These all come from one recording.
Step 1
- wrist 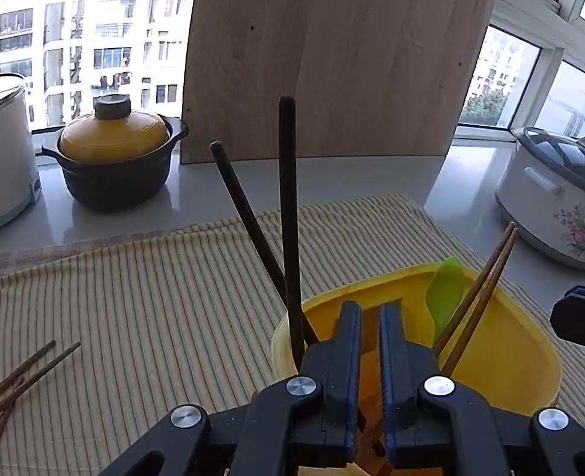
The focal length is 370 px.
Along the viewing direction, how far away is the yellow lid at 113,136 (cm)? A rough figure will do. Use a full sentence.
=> From where the picture was taken, the yellow lid at 113,136 is about 39 cm away.
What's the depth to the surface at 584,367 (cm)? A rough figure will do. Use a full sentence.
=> The surface at 584,367 lies at roughly 31 cm from the camera.
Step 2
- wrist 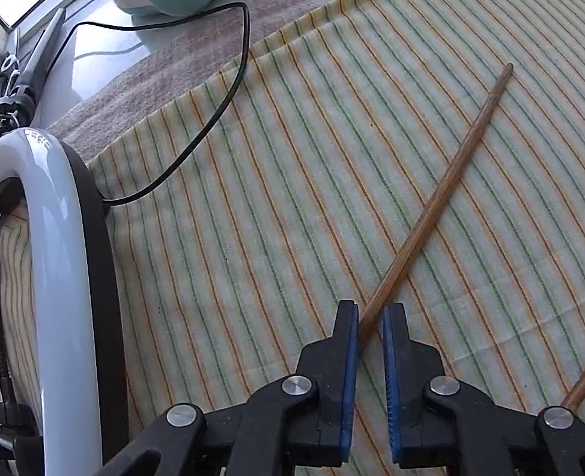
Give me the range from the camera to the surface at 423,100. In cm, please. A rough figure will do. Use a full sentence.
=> The depth of the surface at 423,100 is 15 cm.
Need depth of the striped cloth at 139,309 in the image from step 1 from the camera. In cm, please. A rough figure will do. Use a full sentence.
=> From the look of it, the striped cloth at 139,309 in the image from step 1 is 32 cm from the camera.
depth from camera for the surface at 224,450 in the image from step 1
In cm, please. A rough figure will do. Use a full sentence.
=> The range from the camera to the surface at 224,450 in the image from step 1 is 7 cm.
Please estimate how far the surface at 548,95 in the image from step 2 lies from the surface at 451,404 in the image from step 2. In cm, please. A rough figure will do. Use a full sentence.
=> The Euclidean distance from the surface at 548,95 in the image from step 2 to the surface at 451,404 in the image from step 2 measures 15 cm.
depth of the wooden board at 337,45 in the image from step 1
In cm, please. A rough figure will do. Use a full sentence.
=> The camera sees the wooden board at 337,45 in the image from step 1 at a depth of 52 cm.
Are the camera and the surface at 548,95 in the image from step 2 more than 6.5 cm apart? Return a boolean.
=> true
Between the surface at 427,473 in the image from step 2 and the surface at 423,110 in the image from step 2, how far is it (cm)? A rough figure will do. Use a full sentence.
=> Taking depth into account, the surface at 423,110 in the image from step 2 and the surface at 427,473 in the image from step 2 are 15 cm apart.
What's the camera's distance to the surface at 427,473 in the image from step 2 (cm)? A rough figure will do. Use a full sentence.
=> Along the camera's viewing axis, the surface at 427,473 in the image from step 2 is 11 cm out.
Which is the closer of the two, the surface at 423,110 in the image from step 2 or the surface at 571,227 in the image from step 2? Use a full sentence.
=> Of the surface at 423,110 in the image from step 2 and the surface at 571,227 in the image from step 2, the shallower in depth is the surface at 571,227 in the image from step 2.
